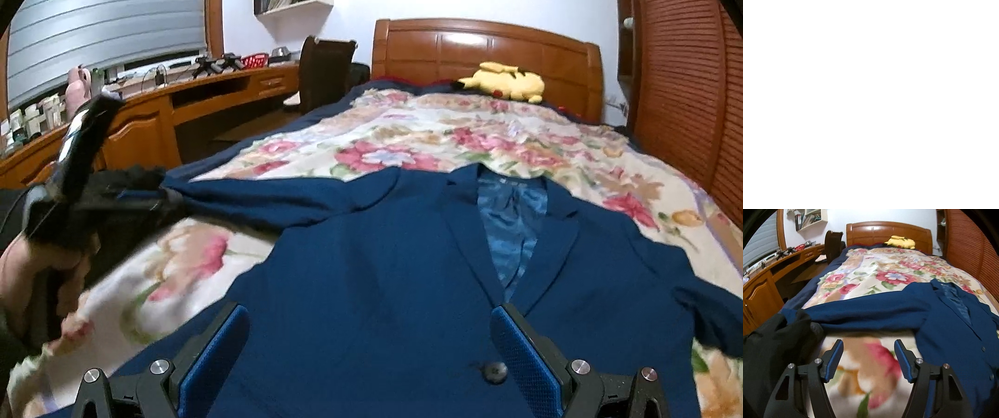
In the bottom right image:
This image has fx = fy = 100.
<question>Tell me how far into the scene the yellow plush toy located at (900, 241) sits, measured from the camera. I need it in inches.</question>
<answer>37.1 in</answer>
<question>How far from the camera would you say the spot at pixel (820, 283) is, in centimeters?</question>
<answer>40.1 cm</answer>
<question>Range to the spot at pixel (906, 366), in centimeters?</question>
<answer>7.3 cm</answer>
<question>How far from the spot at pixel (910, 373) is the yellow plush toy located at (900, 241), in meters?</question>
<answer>1.386 m</answer>
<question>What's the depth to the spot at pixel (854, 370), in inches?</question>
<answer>5.5 in</answer>
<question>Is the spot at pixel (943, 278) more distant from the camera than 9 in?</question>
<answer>yes</answer>
